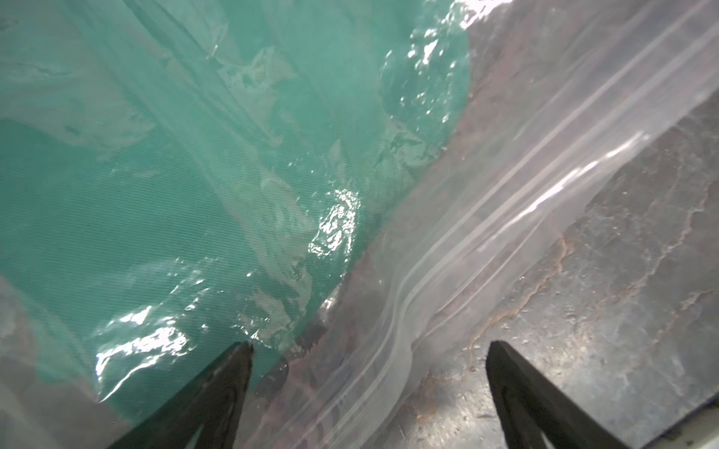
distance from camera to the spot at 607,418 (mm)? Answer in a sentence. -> The depth is 145 mm.
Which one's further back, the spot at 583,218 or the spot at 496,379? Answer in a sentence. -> The spot at 583,218 is deeper.
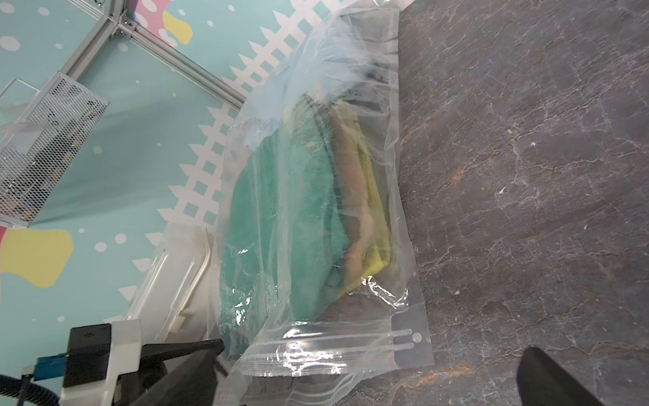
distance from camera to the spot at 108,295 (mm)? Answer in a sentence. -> The depth is 744 mm.
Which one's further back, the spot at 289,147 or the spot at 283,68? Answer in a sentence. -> The spot at 283,68 is deeper.
